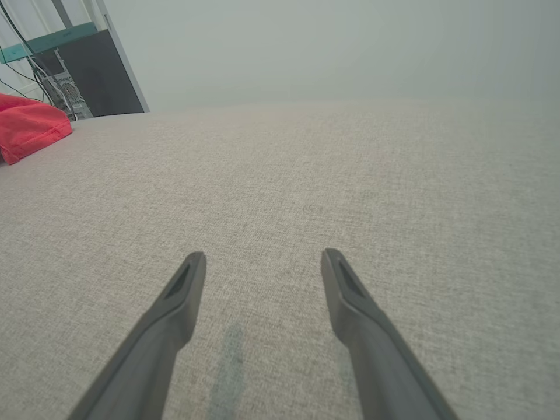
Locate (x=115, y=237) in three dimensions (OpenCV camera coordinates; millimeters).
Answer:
(-105, 18, 177)

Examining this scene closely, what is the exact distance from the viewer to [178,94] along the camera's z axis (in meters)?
0.761

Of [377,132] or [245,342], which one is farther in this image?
[377,132]

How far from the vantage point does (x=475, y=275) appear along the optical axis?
0.391 feet

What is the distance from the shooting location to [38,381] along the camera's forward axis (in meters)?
0.112

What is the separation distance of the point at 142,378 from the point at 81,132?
0.452 m

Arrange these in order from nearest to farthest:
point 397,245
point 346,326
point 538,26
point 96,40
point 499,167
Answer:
point 346,326, point 397,245, point 499,167, point 538,26, point 96,40

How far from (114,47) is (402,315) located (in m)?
1.798

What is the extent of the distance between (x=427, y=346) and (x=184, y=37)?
76.0 centimetres

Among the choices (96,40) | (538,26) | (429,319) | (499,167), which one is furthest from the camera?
(96,40)

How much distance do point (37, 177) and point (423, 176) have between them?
1.147 ft

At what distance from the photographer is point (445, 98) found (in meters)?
0.291

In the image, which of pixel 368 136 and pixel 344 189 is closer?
pixel 344 189

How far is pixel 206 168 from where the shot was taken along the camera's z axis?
0.753ft

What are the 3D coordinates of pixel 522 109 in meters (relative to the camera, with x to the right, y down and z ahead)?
(0.192, -0.079, 0.242)

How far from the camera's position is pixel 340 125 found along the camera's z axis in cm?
26.0

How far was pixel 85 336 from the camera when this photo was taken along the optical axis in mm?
126

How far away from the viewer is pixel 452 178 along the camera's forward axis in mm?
173

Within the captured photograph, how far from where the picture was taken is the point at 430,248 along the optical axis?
0.134 meters

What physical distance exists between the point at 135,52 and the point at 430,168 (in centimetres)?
80.3

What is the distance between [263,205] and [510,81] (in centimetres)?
54.8

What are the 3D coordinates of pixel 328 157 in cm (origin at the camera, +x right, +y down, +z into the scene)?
(3.4, -3.7, 21.4)

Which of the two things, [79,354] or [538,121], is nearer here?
[79,354]
